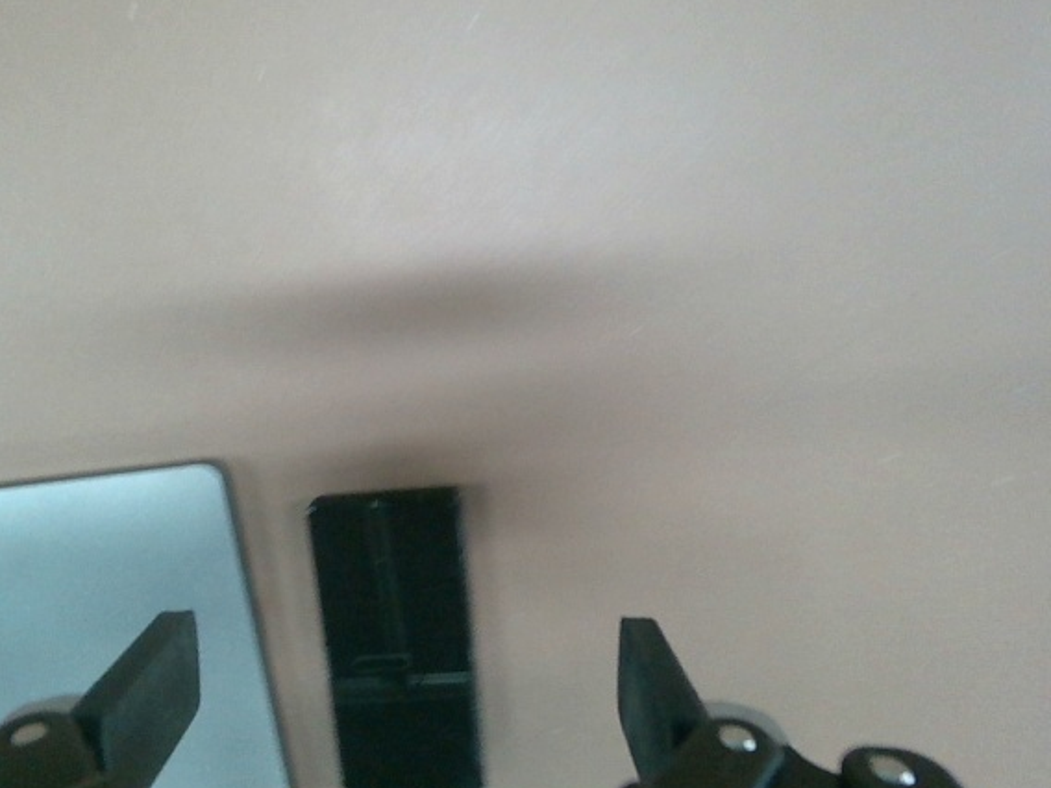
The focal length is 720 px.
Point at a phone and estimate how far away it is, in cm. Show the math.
Location: (396, 637)
Edges: (327, 650), (471, 638)
Size in the image = √((471 - 327)² + (650 - 638)²) = 144 px
True size ≈ 6.9 cm
Depth = focal length · true size / size in the image = 720 · 6.9 / 144 = 34.5 cm
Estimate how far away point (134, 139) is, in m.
0.301
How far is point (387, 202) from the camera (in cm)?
30.6
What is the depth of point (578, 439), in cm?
32.8
